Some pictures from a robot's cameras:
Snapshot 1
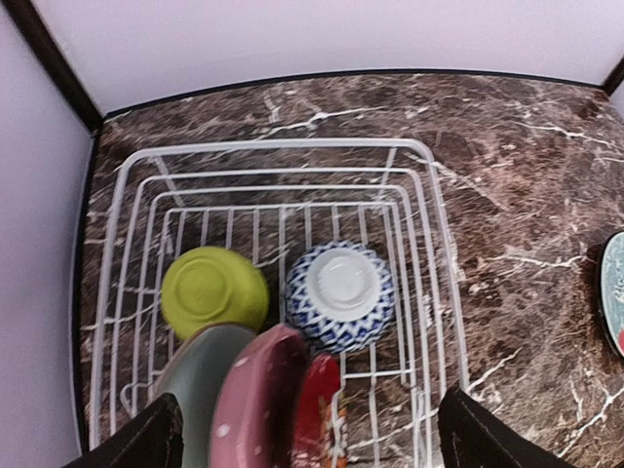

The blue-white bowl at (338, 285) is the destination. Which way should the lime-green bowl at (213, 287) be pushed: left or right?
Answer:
right
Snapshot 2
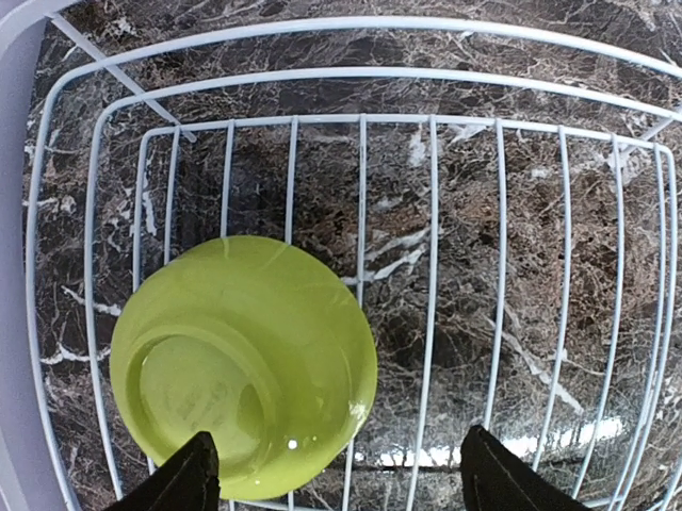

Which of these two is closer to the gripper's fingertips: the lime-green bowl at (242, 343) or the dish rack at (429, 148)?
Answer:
the lime-green bowl
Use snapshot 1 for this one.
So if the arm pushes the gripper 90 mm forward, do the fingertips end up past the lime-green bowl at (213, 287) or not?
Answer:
no
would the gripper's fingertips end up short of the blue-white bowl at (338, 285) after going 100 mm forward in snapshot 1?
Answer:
yes
